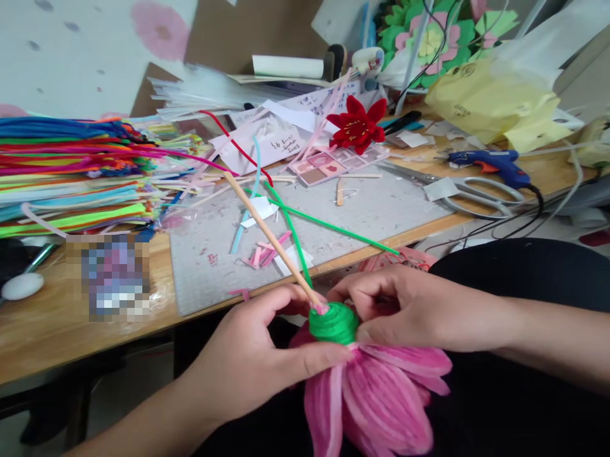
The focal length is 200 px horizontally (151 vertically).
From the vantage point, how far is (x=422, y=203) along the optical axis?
31.5cm

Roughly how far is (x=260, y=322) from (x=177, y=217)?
329mm

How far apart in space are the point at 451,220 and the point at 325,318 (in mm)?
274

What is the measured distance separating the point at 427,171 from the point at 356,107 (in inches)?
8.09

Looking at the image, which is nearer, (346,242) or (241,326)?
(241,326)

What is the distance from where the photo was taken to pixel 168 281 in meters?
0.30

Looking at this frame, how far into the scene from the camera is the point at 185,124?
535mm

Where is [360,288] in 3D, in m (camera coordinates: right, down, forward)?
(0.043, 0.062, 0.152)

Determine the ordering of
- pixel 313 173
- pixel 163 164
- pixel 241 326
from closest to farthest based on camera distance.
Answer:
pixel 241 326 < pixel 313 173 < pixel 163 164

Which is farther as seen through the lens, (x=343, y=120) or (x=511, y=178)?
(x=343, y=120)

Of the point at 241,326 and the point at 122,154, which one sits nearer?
the point at 241,326

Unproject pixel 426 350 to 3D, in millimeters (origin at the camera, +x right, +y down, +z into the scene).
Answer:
(80, 107, 130)

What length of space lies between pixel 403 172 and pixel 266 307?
1.215 ft

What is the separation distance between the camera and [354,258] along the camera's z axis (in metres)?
0.28

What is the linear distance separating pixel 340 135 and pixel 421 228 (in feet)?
1.00

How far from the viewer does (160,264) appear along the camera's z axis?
0.32 meters

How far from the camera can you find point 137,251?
33.7 cm

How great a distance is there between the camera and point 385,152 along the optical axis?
0.40m

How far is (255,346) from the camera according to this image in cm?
13.1

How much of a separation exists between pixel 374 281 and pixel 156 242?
1.216 feet

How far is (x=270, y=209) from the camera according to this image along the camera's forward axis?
0.35 m

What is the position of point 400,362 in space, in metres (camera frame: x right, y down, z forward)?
(0.060, 0.111, 0.123)

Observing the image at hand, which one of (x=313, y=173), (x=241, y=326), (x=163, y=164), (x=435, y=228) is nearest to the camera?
(x=241, y=326)
